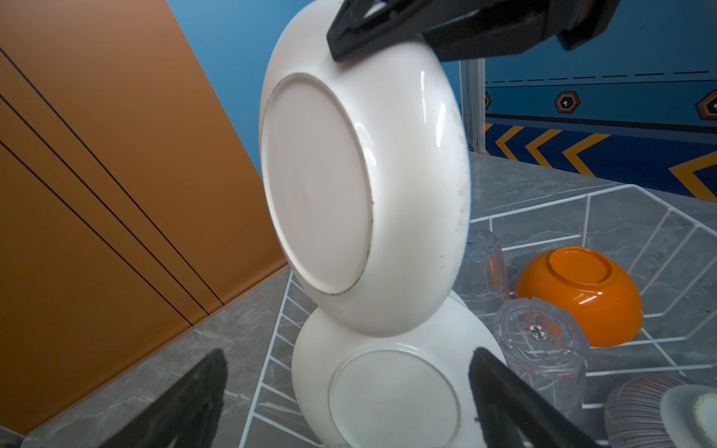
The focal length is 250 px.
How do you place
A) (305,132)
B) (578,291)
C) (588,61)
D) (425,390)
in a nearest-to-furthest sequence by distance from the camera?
(305,132) < (425,390) < (578,291) < (588,61)

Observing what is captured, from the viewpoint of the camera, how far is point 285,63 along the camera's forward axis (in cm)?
16.1

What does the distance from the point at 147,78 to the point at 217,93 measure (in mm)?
96

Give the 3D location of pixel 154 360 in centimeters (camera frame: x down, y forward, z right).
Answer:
(25.5, 48.6, -37.7)

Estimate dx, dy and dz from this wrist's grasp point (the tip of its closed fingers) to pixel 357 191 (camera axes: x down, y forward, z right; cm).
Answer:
(-6.4, 3.3, 0.5)

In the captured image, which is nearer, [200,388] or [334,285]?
[200,388]

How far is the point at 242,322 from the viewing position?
49.0cm

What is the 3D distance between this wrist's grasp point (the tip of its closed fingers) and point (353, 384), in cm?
14.2

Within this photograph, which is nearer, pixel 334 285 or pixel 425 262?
pixel 425 262

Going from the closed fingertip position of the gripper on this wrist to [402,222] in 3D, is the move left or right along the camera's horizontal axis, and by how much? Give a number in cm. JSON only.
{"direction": "right", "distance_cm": 2.5}

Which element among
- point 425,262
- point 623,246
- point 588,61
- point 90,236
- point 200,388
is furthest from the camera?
point 588,61

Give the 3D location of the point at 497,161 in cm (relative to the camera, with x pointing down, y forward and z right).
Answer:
(-13.8, 63.3, 37.5)

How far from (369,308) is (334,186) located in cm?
6.9

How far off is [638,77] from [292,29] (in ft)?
1.990

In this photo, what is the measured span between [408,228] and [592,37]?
10.4cm

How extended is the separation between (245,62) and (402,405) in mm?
514

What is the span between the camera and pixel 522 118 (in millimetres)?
619

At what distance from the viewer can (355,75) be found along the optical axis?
0.113 metres

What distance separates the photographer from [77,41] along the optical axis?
1.116 feet

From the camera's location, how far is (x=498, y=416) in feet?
0.271

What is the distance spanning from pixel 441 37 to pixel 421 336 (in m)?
0.184

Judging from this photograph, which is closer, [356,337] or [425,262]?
[425,262]

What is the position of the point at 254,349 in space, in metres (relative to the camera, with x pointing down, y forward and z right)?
(0.209, 0.433, -0.164)

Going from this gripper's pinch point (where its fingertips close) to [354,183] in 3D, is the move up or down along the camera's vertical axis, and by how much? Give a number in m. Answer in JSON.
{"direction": "up", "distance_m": 0.068}

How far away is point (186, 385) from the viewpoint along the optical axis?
7.1cm

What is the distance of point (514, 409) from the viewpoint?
0.073 metres

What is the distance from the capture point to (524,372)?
0.199m
